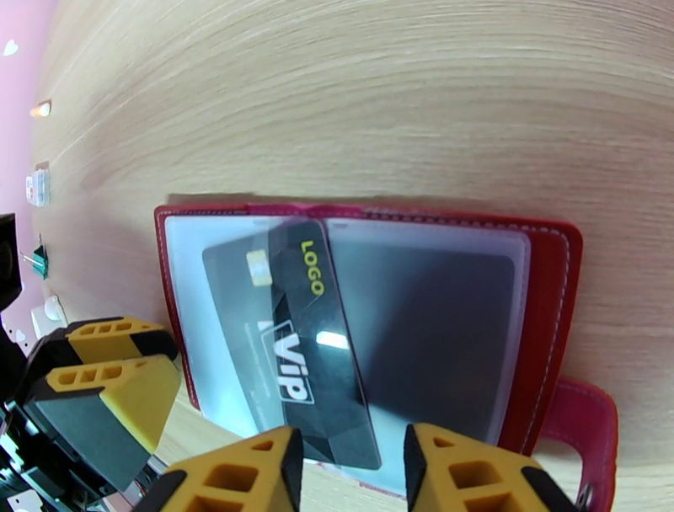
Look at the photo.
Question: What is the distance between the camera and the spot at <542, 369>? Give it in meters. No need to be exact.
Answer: 0.08

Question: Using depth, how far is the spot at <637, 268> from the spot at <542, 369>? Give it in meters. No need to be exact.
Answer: 0.04

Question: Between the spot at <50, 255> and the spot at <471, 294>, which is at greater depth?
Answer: spot at <50, 255>

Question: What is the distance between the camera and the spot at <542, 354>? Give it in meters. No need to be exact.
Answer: 0.08

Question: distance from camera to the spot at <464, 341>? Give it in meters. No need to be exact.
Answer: 0.08

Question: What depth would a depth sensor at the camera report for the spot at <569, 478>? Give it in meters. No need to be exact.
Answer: 0.08

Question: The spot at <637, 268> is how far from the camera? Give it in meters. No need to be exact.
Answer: 0.06

